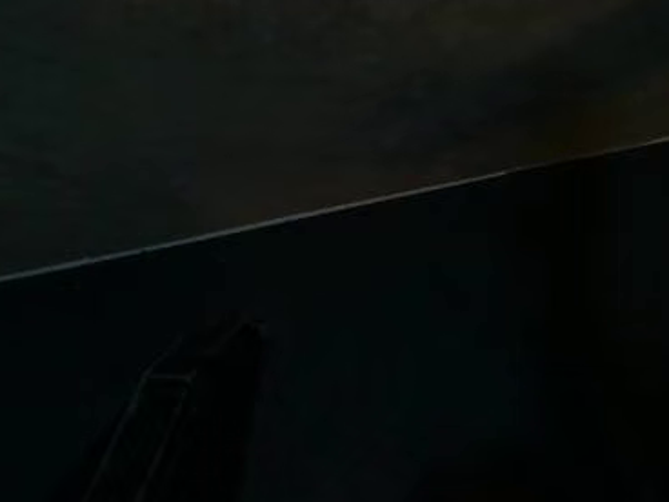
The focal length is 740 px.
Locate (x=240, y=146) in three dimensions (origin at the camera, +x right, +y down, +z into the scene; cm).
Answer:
(-5.6, -6.4, 46.4)

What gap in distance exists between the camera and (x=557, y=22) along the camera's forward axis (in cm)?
35.7

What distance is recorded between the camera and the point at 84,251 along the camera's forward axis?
64.5 cm

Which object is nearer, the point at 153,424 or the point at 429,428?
the point at 153,424

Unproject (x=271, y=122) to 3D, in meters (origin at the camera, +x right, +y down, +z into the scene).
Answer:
(-0.035, -0.073, 0.432)

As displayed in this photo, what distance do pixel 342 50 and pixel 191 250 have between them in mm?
403

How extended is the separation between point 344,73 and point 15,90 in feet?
0.487

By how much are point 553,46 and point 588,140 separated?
22.8 centimetres

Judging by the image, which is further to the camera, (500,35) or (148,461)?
(500,35)

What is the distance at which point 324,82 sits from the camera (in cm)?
38.6

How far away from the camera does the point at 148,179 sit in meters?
0.499

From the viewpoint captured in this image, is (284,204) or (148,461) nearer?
(148,461)

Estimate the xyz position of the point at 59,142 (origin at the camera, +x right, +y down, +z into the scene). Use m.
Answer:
(-0.142, -0.056, 0.407)

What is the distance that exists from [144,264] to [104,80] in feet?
1.276

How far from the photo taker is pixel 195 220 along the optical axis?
0.611m

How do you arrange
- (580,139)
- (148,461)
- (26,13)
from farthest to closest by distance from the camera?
(580,139) → (26,13) → (148,461)

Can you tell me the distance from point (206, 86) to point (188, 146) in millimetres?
85

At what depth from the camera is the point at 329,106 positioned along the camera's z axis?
42.0cm

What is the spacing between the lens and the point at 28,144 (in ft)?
1.319

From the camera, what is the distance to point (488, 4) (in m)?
0.328

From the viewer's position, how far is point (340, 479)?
0.682 m

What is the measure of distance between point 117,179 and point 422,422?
35.9 centimetres

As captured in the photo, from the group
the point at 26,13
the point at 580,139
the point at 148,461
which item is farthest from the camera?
the point at 580,139
